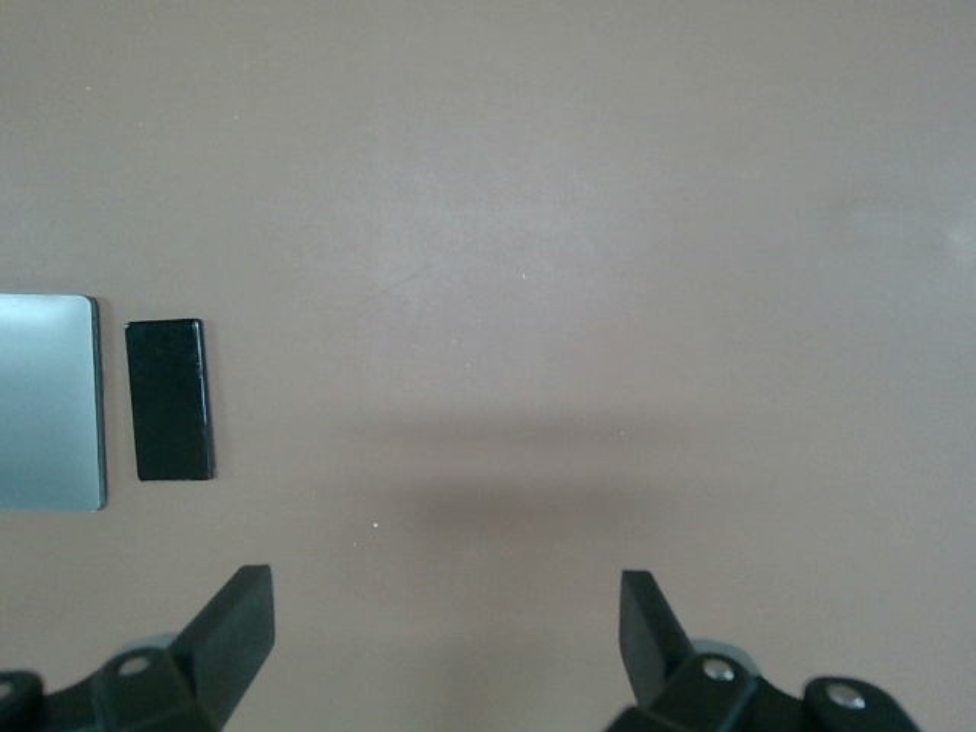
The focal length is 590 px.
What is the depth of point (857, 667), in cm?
58.9
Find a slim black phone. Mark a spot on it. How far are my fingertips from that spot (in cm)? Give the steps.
Where the fingertips would meet: at (453, 583), depth ≈ 16.4 cm
Slim black phone: at (170, 400), depth ≈ 56.6 cm
Forward = object depth - fingertip depth = 56.6 - 16.4 = 40.2 cm
Right of the fingertips ≈ -30.0 cm
Down from the fingertips ≈ -2.9 cm
Distance = √(forward² + right² + down²) = √(40.2² + (-30.0)² + (-2.9)²) = 50.2 cm
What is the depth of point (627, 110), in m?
0.542
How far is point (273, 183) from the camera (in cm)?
55.0
